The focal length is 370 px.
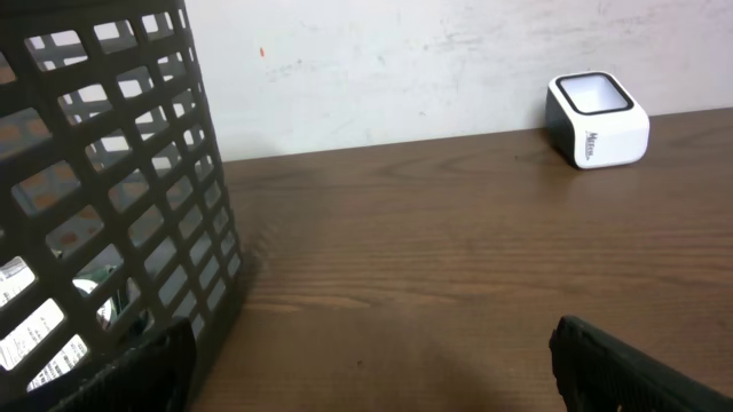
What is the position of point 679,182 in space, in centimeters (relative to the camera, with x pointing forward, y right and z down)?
(41.2, 34.8, -2.7)

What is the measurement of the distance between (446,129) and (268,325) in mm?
418

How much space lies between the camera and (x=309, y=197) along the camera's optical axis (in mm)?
500

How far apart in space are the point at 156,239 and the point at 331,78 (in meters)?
0.421

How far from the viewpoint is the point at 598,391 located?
7.2 centimetres

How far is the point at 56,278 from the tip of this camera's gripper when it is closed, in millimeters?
144

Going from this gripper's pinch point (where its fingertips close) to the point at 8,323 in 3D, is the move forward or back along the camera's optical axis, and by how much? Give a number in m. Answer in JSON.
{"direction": "forward", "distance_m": 0.043}

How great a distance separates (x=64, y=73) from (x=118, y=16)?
48 millimetres

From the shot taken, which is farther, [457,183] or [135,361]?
[457,183]

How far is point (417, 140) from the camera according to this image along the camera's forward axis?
2.008 feet

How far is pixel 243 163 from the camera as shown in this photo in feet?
2.080

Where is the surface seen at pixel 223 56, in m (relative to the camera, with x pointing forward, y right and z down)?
(0.562, -0.221, -0.228)

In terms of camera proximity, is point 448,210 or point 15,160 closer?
point 15,160

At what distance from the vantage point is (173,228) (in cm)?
23.0

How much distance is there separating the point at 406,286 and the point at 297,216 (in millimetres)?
187

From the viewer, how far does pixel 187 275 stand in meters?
0.247

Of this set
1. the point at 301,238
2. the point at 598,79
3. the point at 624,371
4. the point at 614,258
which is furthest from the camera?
the point at 598,79

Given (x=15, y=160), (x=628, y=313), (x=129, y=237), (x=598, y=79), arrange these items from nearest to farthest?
1. (x=15, y=160)
2. (x=129, y=237)
3. (x=628, y=313)
4. (x=598, y=79)

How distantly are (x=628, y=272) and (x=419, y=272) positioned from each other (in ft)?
0.579

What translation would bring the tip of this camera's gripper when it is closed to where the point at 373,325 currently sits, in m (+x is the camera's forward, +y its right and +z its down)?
(0.210, 0.004, 0.064)

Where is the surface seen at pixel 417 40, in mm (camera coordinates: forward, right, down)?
(535, 69, -239)

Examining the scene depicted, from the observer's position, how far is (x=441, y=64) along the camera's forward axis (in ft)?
1.802

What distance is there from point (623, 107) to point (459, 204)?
0.235 metres

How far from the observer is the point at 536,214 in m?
0.399

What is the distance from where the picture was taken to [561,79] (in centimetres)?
49.5

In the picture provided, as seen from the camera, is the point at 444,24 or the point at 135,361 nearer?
the point at 135,361

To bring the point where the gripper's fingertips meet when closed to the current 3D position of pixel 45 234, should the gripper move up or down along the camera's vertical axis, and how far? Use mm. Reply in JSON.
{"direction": "up", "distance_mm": 23}
